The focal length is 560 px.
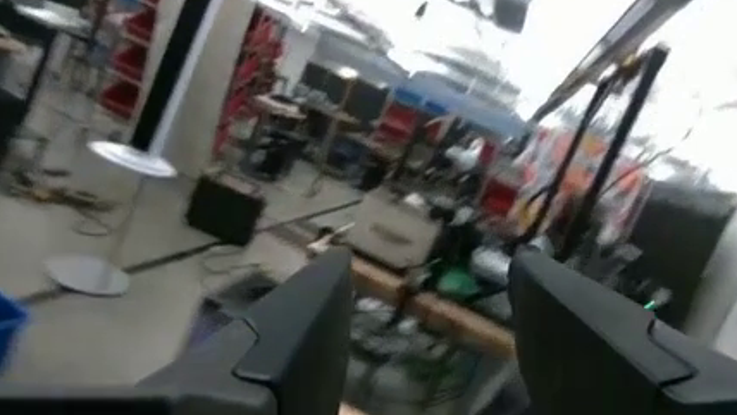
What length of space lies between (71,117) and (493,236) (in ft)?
13.510

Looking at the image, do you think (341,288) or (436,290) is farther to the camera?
(436,290)

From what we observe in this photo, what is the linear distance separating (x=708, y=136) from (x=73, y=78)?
19.293ft

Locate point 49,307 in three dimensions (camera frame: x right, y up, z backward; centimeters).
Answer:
(-138.1, -43.0, -246.8)

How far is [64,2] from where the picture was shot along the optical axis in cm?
385.0

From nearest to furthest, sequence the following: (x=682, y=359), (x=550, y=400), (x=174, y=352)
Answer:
(x=682, y=359) → (x=550, y=400) → (x=174, y=352)

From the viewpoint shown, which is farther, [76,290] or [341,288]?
[76,290]

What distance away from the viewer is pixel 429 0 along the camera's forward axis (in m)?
5.512

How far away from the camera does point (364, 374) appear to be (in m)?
2.897

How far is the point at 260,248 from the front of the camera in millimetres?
4247

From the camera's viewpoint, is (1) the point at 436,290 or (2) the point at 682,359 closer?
(2) the point at 682,359

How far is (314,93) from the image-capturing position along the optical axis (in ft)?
19.114

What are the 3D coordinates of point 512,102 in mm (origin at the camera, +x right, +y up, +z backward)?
(1433, 1047, -5464)

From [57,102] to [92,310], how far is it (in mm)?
2989

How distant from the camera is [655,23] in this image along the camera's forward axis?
110.42 inches

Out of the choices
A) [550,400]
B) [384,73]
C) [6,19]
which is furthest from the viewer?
[384,73]

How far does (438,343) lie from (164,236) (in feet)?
6.319

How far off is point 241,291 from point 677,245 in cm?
460.9

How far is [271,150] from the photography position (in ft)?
19.457

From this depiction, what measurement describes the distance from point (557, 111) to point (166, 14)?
3627 mm

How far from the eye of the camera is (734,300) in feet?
16.334

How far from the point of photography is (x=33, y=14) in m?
3.559

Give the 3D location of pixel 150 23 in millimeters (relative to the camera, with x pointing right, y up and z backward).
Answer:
(-1938, 1645, -4936)
